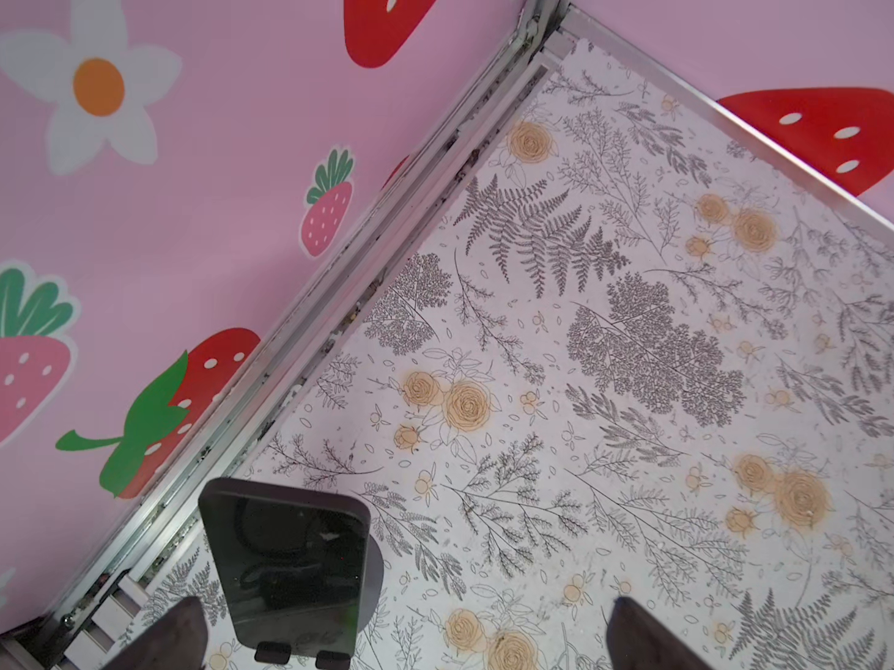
Measured from the fingertips, the phone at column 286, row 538 is 10.3 cm away.
